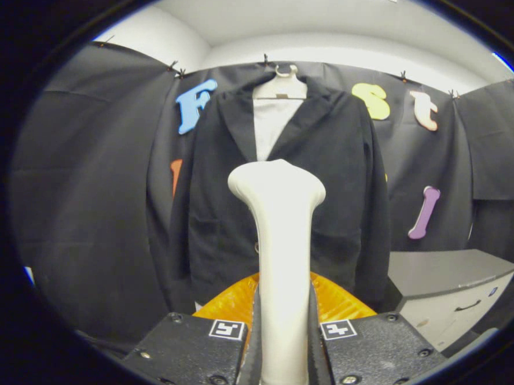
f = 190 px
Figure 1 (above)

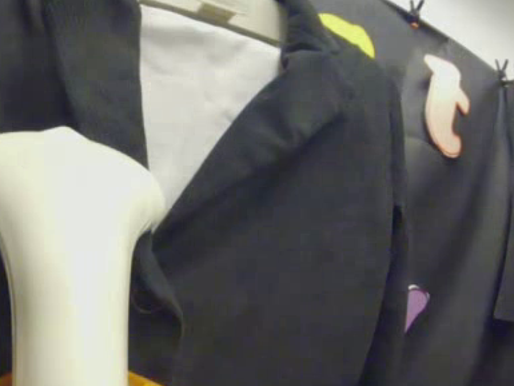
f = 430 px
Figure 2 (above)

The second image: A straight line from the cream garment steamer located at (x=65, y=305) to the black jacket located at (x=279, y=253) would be 18.5cm long.
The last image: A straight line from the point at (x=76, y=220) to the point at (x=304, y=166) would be 20.0cm long.
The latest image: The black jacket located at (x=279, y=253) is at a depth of 27.6cm.
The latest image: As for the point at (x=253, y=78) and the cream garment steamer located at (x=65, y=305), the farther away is the point at (x=253, y=78).
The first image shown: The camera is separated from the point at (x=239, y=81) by 84.7cm.
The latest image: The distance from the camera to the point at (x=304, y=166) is 29.7cm.
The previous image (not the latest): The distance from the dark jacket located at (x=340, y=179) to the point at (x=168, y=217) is 82.3cm.
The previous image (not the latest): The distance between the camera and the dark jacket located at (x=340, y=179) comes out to 32.0cm.
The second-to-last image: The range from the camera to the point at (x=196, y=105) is 85.9cm.
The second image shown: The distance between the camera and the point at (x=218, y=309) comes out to 24.6cm.
